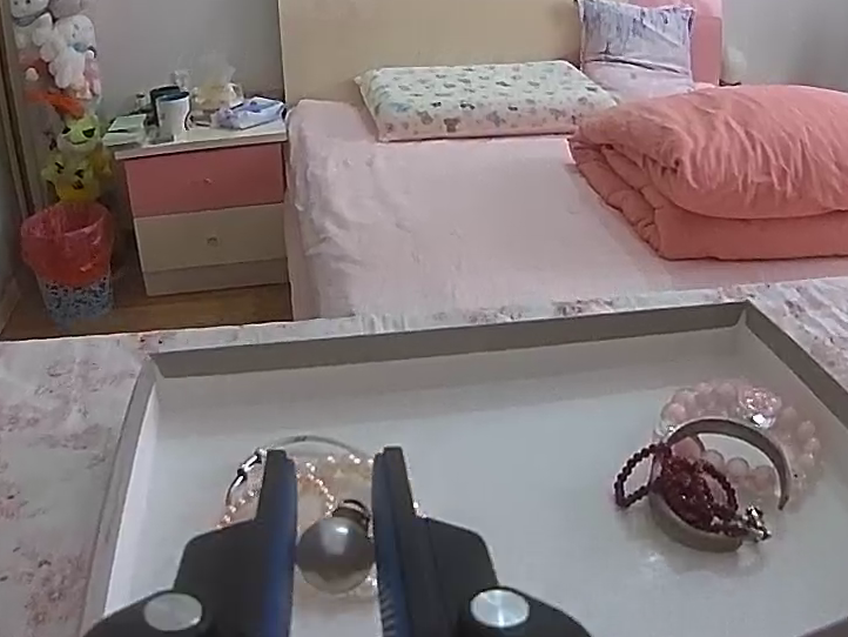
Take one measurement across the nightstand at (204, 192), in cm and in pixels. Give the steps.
Real size ≈ 46.8 cm
Opposite edges: (198, 127), (214, 288)
Apparent size = √((214 - 198)² + (288 - 127)²) = 162 px
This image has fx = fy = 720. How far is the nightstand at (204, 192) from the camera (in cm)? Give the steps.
Distance = focal length × real size / apparent size = 720 × 46.8 / 162 = 208.0 cm
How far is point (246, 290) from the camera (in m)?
2.082
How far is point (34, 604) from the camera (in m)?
0.246
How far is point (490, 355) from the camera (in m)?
0.357
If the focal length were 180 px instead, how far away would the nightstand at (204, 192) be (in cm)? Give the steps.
Distance = focal length × real size / apparent size = 180 × 46.8 / 162 = 52.0 cm
